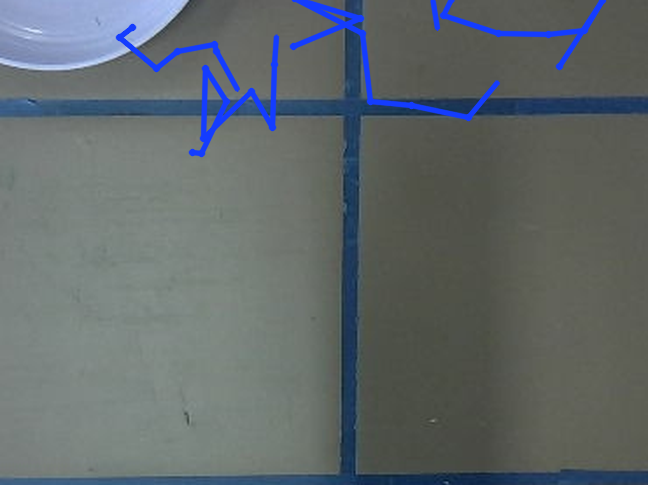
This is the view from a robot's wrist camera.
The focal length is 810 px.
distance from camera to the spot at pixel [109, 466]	52 cm
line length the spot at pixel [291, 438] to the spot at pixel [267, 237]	13 cm
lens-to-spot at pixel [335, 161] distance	49 cm
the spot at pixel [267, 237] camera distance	50 cm
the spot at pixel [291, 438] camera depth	52 cm
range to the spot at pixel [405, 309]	51 cm
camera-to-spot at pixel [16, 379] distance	51 cm
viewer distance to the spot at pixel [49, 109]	48 cm
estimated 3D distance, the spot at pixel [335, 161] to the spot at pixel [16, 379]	24 cm
